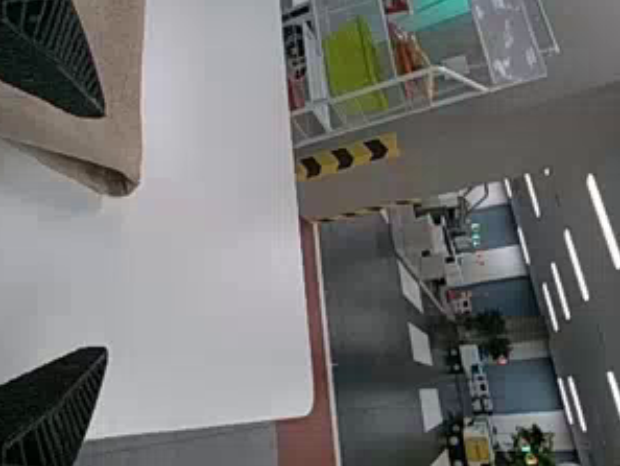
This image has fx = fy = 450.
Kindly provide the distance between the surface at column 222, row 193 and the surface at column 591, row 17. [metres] 2.44 m
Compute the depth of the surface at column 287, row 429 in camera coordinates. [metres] 2.38 m
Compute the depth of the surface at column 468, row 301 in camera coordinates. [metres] 13.32 m
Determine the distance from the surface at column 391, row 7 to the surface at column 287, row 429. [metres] 2.12 m
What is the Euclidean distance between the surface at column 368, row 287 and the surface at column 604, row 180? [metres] 3.38 m
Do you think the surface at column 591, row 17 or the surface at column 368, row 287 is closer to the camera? the surface at column 591, row 17
